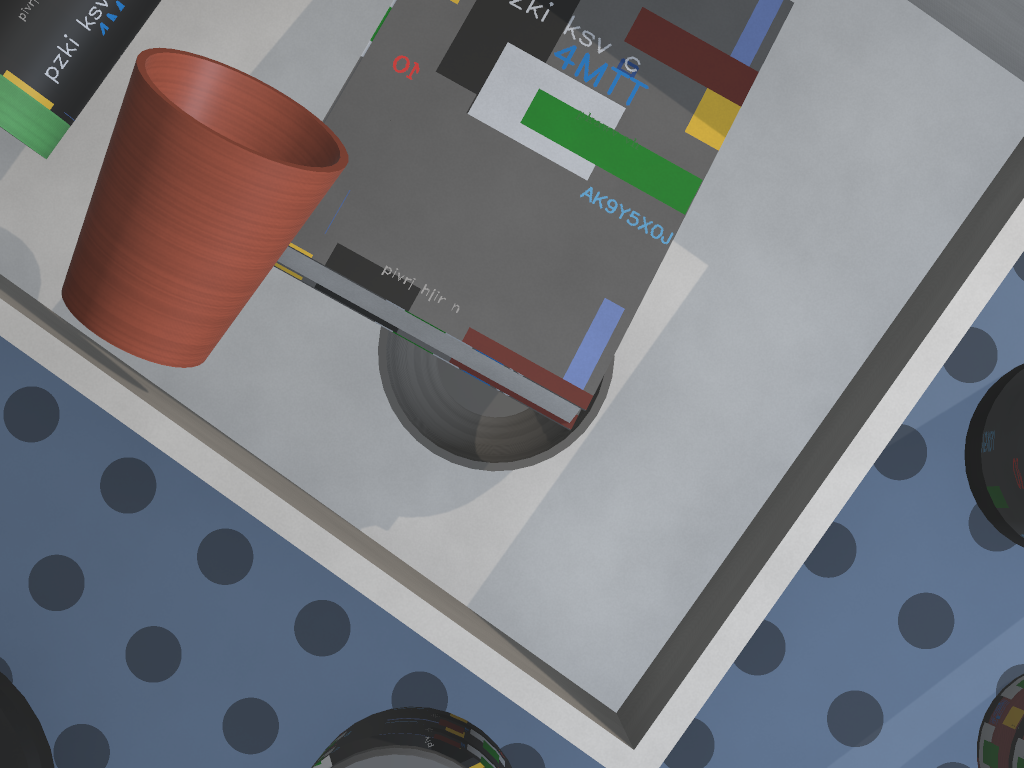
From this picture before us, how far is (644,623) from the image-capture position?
1.098 metres

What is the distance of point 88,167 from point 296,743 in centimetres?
22.9

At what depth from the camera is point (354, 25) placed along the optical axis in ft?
3.632

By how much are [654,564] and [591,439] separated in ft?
0.171

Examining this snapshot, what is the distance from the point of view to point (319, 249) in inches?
39.49

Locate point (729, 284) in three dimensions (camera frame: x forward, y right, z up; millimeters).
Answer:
(1103, 81, 37)

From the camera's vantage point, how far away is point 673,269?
1.103 metres

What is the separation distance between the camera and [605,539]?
3.605 ft

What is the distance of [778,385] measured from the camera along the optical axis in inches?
43.35

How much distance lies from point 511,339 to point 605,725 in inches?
5.51

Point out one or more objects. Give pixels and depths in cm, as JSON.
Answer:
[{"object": "cup", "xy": [193, 205], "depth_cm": 93.9}]

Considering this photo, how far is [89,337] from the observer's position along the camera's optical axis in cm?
110.2

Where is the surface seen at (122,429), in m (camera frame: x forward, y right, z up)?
(1.104, -0.146, -0.017)

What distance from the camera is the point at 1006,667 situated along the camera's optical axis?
1.100 metres

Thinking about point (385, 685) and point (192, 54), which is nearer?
point (192, 54)

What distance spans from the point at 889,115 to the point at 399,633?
0.875ft

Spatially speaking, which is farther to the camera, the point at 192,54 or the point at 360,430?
the point at 360,430
